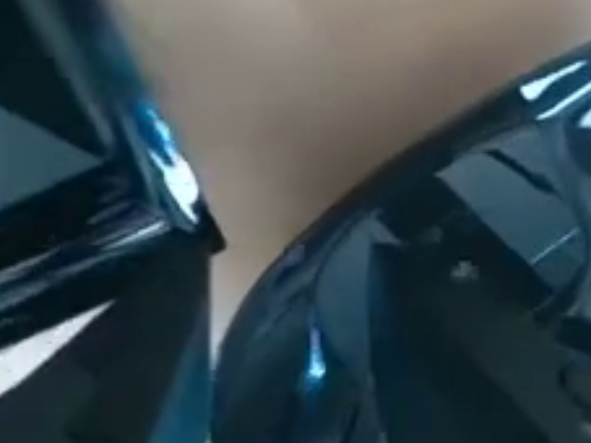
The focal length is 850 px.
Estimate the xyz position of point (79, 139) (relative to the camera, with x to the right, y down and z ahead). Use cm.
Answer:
(-2.6, -1.0, 9.9)

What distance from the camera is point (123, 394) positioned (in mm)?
65

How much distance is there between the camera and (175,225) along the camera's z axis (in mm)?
108

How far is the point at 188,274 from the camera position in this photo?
0.091 meters

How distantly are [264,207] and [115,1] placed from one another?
0.123ft

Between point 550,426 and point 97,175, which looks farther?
point 97,175

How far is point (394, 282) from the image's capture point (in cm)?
9.6

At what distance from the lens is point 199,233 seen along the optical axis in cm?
10.9

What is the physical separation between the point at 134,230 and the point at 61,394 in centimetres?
4.2

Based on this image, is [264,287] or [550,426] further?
[264,287]

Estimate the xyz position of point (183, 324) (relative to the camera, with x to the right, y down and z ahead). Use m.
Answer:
(-0.011, 0.009, 0.079)

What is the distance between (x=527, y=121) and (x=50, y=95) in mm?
55

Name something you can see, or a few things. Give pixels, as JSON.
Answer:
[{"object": "rounded plate", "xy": [535, 295]}]

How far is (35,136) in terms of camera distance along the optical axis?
0.097m

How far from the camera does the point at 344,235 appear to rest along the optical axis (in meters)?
0.098

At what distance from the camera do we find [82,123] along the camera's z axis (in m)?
0.098

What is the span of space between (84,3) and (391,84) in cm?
4.7
